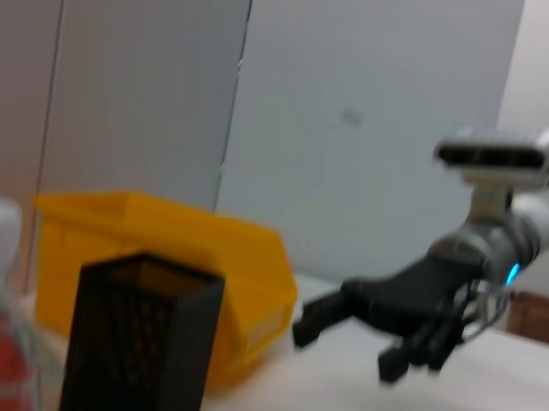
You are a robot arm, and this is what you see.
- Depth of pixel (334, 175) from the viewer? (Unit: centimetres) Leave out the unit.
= 90.2
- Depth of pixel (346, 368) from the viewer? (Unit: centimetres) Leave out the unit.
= 56.2
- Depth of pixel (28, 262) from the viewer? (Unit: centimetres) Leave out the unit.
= 58.0
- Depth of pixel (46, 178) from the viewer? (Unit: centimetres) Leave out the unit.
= 57.5
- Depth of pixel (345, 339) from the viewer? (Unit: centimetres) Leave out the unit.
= 64.5
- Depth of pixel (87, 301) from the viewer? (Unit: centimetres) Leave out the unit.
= 35.2
